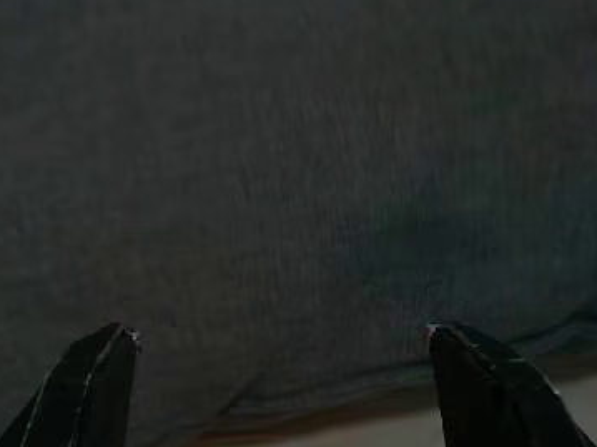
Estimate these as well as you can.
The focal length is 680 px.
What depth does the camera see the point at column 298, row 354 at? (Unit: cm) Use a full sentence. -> From the viewpoint of this photo, the point at column 298, row 354 is 19.0 centimetres away.
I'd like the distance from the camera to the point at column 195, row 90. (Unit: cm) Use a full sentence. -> The point at column 195, row 90 is at a depth of 20.1 centimetres.
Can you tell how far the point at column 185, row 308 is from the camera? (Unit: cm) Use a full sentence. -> The photo places the point at column 185, row 308 at a depth of 17.8 centimetres.
